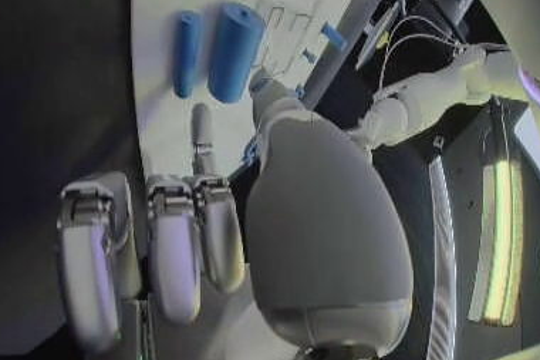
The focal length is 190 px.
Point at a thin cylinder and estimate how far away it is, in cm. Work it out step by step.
Location: (188, 51)
Opposite edges: (183, 98), (189, 12)
Apparent size = √((189 - 183)² + (98 - 12)²) = 86 px
Real size ≈ 4.9 cm
Depth = focal length · real size / apparent size = 190 · 4.9 / 86 = 10.8 cm
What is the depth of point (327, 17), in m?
0.259
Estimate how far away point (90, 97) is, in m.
0.091
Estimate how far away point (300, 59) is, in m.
0.283
